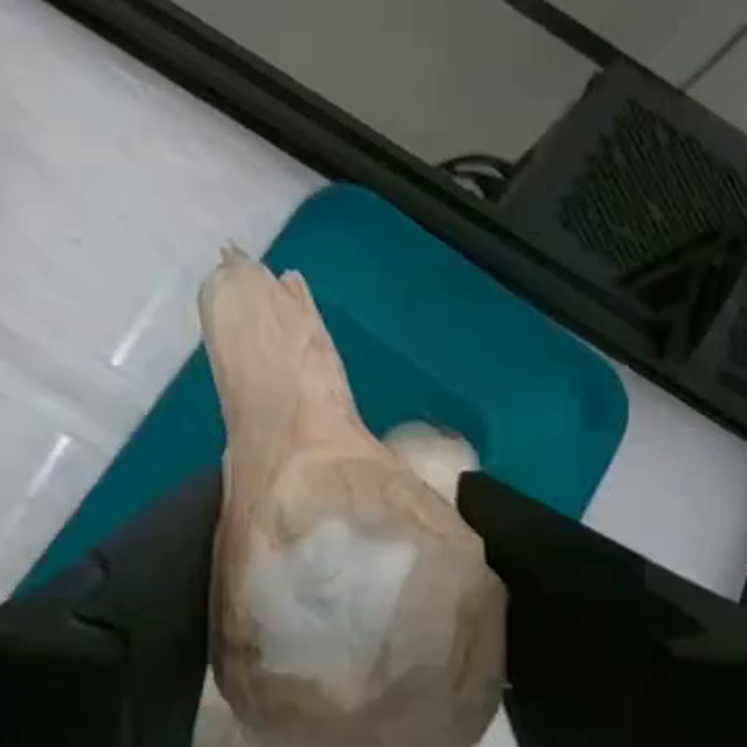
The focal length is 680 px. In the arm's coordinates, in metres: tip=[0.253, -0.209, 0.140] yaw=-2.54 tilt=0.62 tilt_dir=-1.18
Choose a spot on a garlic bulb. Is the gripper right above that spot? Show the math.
Garlic bulb: at (312, 521)
Spot straight below the gripper: (349, 492)
Offset right in the image ≈ -0.010 m
Offset up in the image ≈ -0.006 m
Image right, in the arm's axes = (cos(yaw), sin(yaw)) = (cos(-2.54), sin(-2.54)) = (-0.824, -0.566)
Image up, in the arm's axes = (-sin(yaw), cos(yaw)) = (0.566, -0.824)
Move = offset right × image right + offset up × image up = -0.010 × (-0.824, -0.566) + (-0.006) × (0.566, -0.824) = (0.005, 0.011) m
Goal = tip + move = (0.253, -0.209) + (0.005, 0.011) = (0.258, -0.198) m
Length of the move = √(0.005² + 0.011²) = 0.012 m
Lined up (within 0.02 m)? 0.012 < 0.02, so yes
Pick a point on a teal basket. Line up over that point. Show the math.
Teal basket: at (530, 374)
Spot straight below the gripper: (349, 492)
Offset right in the image ≈ 0.098 m
Offset up in the image ≈ 0.052 m
Image right, in the arm's axes = (cos(yaw), sin(yaw)) = (cos(-2.54), sin(-2.54)) = (-0.824, -0.566)
Image up, in the arm's axes = (-sin(yaw), cos(yaw)) = (0.566, -0.824)
Move = offset right × image right + offset up × image up = 0.098 × (-0.824, -0.566) + 0.052 × (0.566, -0.824) = (-0.051, -0.098) m
Goal = tip + move = (0.253, -0.209) + (-0.051, -0.098) = (0.202, -0.307) m
Length of the move = √((-0.051)² + (-0.098)²) = 0.110 m
Lined up already (within 0.02 m)? 0.110 ≥ 0.02, so no
